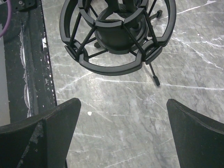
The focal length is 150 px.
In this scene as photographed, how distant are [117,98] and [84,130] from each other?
4.01 inches

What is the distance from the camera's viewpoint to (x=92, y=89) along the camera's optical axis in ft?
1.174

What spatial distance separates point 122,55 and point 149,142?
20.3 cm

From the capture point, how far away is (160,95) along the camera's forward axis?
319mm

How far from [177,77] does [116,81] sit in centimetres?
13.6

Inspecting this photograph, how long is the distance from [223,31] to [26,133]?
40.4cm

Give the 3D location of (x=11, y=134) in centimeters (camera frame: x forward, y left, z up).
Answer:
(6.9, 4.3, -2.2)

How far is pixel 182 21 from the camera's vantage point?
344 mm

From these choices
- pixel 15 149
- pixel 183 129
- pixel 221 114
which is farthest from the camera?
pixel 221 114

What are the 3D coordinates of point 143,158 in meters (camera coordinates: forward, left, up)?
(0.301, -0.064, -0.150)

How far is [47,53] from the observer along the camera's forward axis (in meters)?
0.407

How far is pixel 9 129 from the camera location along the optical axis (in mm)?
77

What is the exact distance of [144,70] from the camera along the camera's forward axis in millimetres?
339

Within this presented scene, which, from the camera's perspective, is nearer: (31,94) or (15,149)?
(15,149)

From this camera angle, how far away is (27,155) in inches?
3.11

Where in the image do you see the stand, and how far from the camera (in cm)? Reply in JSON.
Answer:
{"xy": [117, 35], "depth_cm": 11.4}

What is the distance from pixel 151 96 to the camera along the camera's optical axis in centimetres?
32.3

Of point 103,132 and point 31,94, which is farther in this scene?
point 31,94
